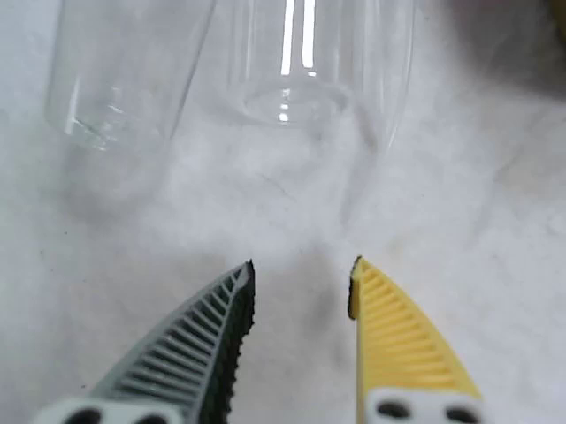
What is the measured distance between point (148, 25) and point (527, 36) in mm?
167

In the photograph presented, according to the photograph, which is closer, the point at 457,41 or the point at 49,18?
the point at 457,41

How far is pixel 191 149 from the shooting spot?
181 millimetres

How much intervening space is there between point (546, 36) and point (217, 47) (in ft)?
0.460

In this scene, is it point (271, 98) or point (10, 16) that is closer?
point (271, 98)

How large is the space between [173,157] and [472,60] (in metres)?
0.136

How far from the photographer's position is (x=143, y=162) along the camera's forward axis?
0.602 feet

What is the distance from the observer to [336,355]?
0.160 m

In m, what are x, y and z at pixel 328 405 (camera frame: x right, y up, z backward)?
(0.017, -0.076, -0.157)

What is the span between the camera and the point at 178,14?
0.186 meters

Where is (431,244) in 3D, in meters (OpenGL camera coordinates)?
(0.059, -0.013, -0.160)

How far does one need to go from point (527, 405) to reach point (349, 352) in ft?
0.216

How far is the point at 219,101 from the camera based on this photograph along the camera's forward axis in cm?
18.0

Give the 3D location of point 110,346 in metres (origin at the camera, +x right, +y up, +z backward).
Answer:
(-0.076, -0.059, -0.174)

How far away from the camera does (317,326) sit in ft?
0.534

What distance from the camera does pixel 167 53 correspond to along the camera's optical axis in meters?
0.187

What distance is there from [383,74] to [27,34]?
0.176 metres

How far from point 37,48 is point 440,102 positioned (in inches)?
7.63

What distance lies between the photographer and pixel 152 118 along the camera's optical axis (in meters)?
0.185

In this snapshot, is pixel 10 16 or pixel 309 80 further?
pixel 10 16

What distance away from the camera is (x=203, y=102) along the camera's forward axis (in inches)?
7.11
